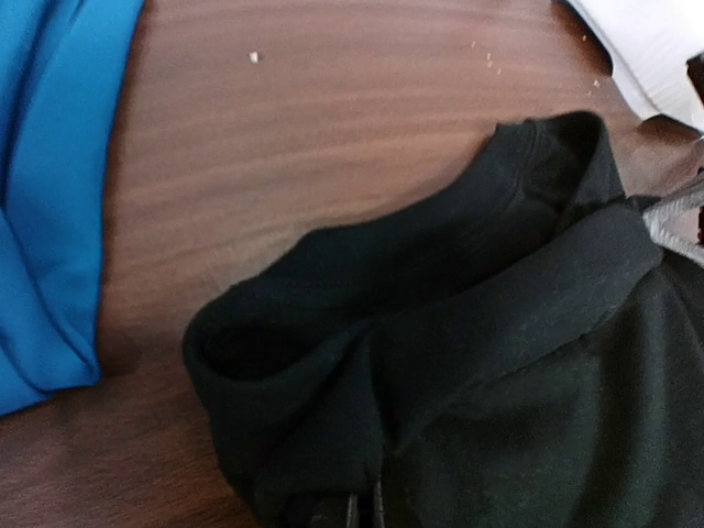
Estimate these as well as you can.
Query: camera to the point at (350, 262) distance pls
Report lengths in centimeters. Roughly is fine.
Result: Estimated at 12 centimeters.
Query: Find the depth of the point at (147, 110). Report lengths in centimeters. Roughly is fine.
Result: 12 centimeters or so.
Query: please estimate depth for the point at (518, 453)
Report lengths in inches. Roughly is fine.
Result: Roughly 5 inches from the viewpoint.
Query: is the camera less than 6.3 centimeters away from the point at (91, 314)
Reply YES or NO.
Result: NO.
